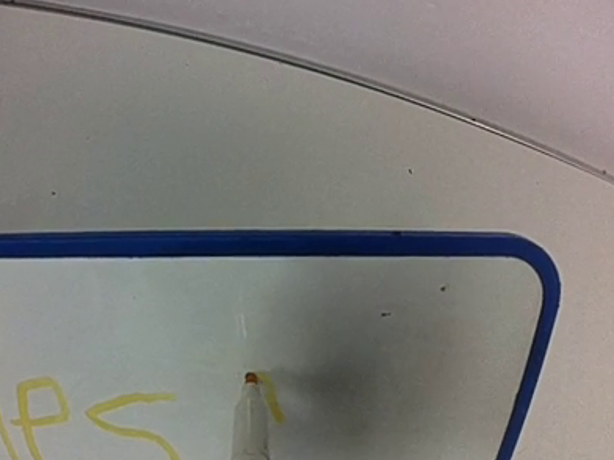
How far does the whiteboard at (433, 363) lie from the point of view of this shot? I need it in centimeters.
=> Around 14.3 cm
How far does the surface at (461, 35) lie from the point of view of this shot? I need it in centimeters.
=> Around 48.9 cm
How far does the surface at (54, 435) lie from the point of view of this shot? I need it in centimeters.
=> Around 13.9 cm
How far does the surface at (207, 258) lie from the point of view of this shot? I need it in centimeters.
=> Around 12.5 cm
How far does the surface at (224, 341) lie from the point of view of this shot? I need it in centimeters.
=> Around 13.3 cm
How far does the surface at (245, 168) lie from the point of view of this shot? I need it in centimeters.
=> Around 43.3 cm
